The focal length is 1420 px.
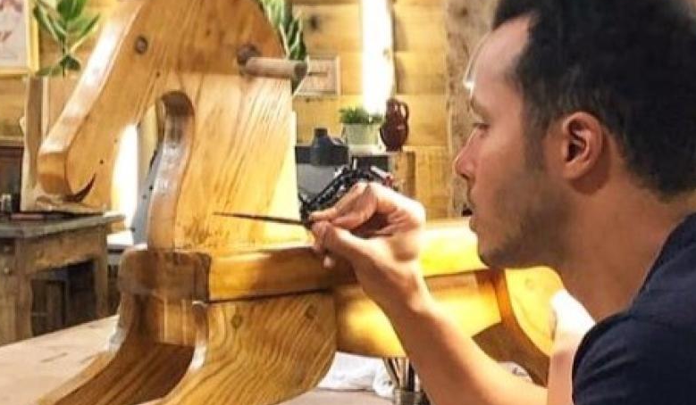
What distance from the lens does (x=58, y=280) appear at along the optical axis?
18.1 feet

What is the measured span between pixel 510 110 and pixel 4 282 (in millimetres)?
3899

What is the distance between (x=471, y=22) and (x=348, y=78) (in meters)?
1.46

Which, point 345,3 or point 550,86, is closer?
point 550,86

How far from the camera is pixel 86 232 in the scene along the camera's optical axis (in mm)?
5046

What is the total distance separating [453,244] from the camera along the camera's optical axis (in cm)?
146

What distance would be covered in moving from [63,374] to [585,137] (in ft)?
5.17

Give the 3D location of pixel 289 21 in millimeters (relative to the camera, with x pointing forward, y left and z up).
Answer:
(6303, 259, 797)

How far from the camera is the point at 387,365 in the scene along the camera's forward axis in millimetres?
1855

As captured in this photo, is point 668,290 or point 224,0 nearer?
point 668,290

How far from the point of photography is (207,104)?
1.38 metres

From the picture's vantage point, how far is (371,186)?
1.38 m

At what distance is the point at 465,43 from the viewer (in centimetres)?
508

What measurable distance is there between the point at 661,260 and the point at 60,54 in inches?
242

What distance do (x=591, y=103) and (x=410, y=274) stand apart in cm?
49

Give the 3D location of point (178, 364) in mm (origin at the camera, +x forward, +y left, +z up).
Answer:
(1472, 174, -167)

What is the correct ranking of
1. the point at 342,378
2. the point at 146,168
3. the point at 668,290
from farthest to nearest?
the point at 146,168
the point at 342,378
the point at 668,290

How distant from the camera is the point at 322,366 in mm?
1414

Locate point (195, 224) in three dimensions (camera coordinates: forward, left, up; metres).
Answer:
(1.36, 0.14, -0.02)

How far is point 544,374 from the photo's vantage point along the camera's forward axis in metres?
1.60

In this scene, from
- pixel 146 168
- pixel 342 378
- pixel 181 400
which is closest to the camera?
pixel 181 400

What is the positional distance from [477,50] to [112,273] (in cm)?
471

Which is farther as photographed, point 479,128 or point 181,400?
point 181,400
